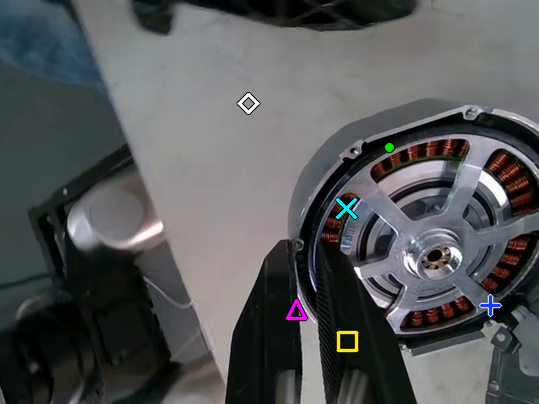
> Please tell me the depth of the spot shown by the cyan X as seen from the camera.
around 9.7 centimetres
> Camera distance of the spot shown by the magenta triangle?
around 7.0 centimetres
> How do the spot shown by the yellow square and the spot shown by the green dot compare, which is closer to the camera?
the spot shown by the yellow square
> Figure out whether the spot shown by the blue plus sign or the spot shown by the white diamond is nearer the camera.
the spot shown by the blue plus sign
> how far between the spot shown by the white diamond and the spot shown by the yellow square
around 14.5 centimetres
